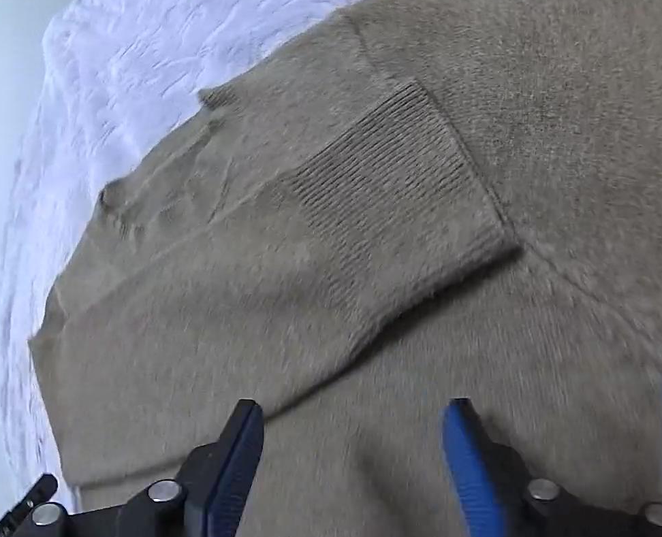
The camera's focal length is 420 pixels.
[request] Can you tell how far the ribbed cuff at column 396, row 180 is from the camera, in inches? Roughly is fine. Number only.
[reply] 6
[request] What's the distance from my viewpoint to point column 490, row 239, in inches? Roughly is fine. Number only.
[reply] 5
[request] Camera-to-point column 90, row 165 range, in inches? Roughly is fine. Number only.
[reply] 14
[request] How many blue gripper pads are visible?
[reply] There are two blue gripper pads visible.
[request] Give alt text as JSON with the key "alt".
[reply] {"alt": "A taupe knit sweater with a sleeve folded over it, lying on white fabric below a robot gripper's fingers"}
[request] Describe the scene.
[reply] A brownish-grey knitted garment lies on a white, textured cloth, with one sleeve folded across it so that its ribbed end rests on the body. Two black gripper fingers with blue inner pads reach in from the bottom of the view.
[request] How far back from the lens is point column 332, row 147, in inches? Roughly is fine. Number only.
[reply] 7
